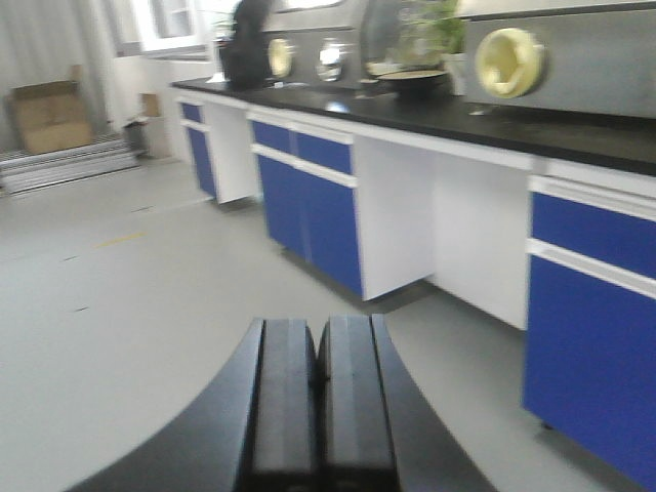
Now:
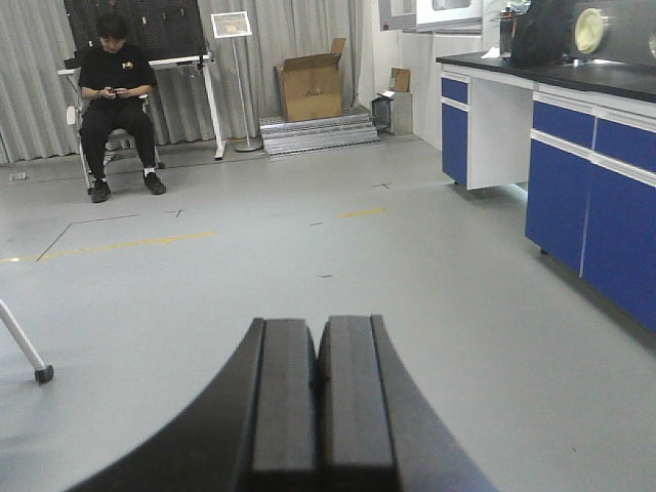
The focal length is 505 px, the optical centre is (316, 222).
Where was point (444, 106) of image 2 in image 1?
[187, 128]
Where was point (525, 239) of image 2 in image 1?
[270, 240]
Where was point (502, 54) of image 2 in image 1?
[225, 79]
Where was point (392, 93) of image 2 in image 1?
[145, 118]
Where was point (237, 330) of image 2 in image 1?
out of view
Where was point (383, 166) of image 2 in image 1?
[142, 190]
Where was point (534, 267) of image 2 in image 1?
[279, 262]
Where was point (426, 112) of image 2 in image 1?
[178, 134]
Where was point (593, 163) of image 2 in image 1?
[296, 168]
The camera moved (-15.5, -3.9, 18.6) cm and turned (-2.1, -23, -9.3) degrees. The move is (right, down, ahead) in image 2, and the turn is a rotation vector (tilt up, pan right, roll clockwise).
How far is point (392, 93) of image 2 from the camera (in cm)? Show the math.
In image 1: (145, 118)
Lens distortion: small
With the camera's turn undone = (145, 118) rotated by (2.1, 23, 9.3) degrees = (372, 94)
Shift in x = 372 − 392 = -20 px
Pixels from centre = 372 − 316 = 56 px
Depth = (focal length × move right − pixels from centre × move ahead) ÷ shift = (505 × (-15.5) − 56 × 18.6) ÷ (-20) = (-7827.5 − 1041.6) ÷ (-20) = -8869.1 ÷ (-20) = 443.5 cm
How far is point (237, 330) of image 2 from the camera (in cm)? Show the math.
In image 1: out of view, so can't triangulate
Depth ≈ 183.6 cm
